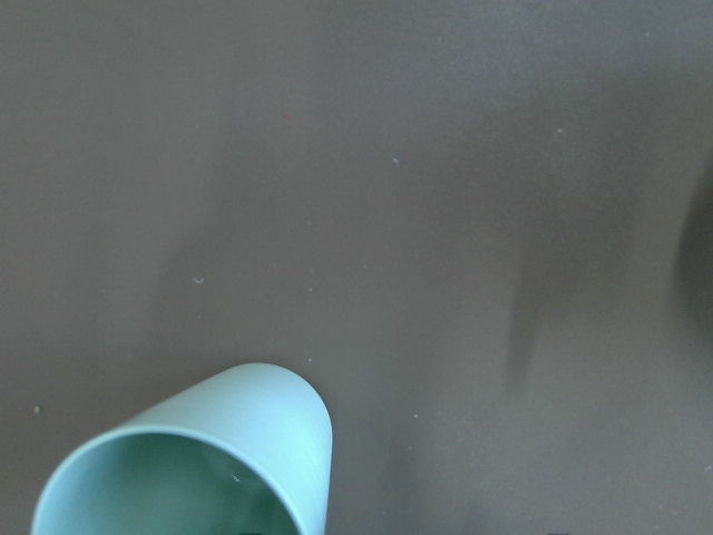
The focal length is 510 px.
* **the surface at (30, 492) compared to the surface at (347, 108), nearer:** surface at (347, 108)
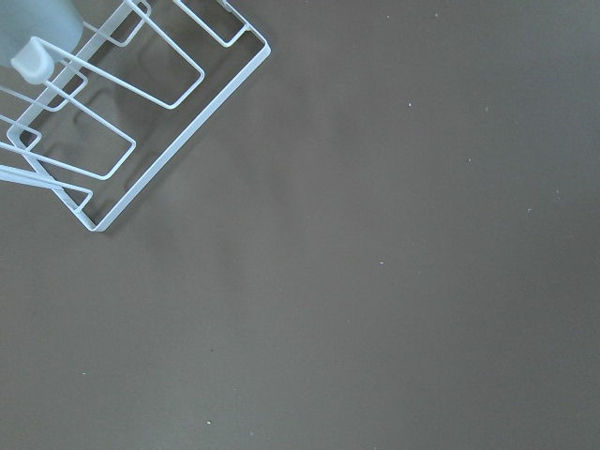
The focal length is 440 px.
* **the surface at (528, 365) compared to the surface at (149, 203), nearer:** surface at (528, 365)
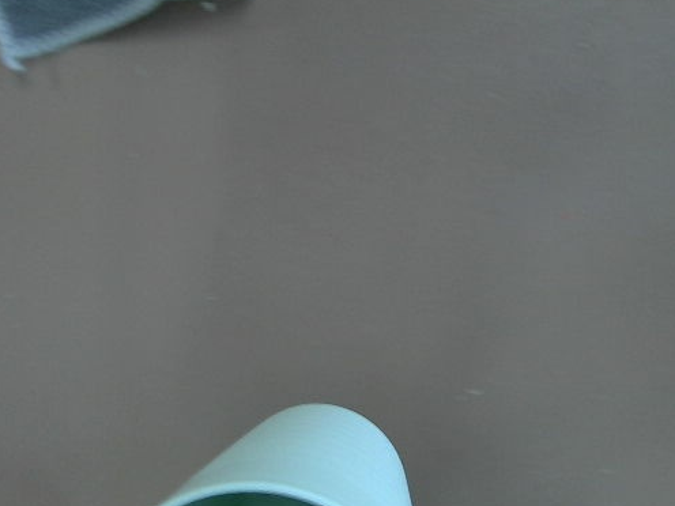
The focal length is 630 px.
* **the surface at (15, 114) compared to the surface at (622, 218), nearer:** surface at (622, 218)
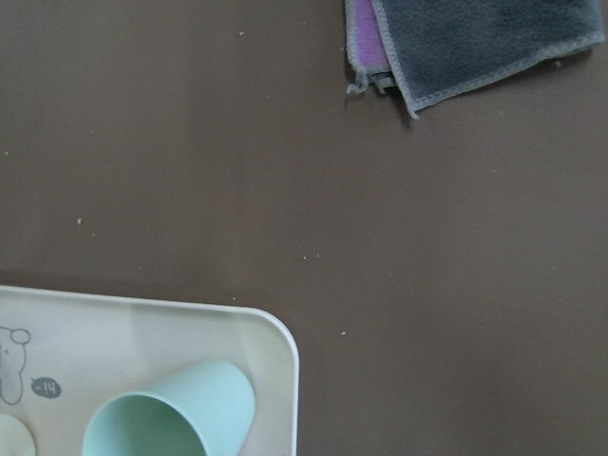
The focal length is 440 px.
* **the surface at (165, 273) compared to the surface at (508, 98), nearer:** surface at (508, 98)
